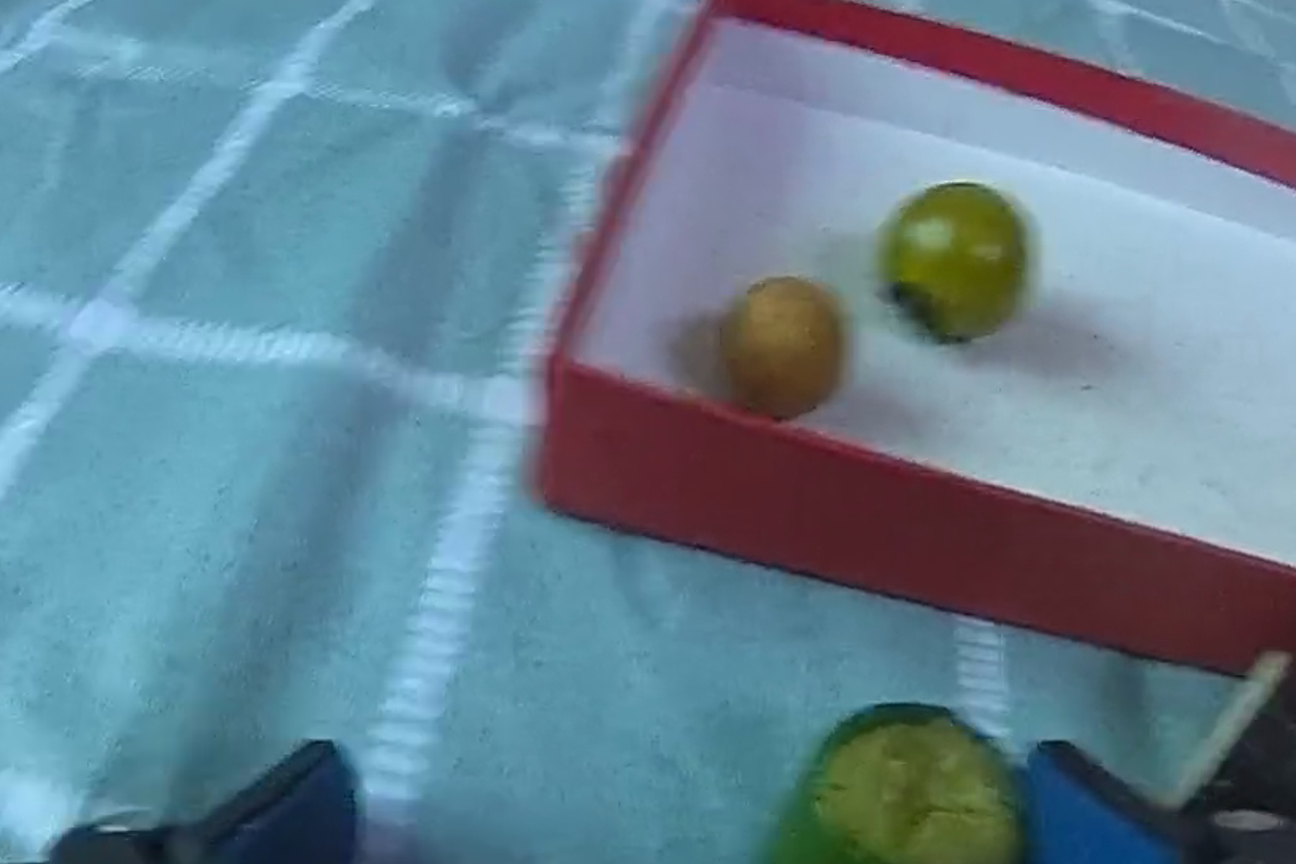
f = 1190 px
Input: Which way should the red box at 1120,582 slide to reach the nearer side edge of the photo, left or right?
A) right
B) left
Output: A
Input: Which half of the picture would contain the green round fruit at 957,260, right or left, after a flip that keeps the left and right edges where they are?
A) right
B) left
Output: A
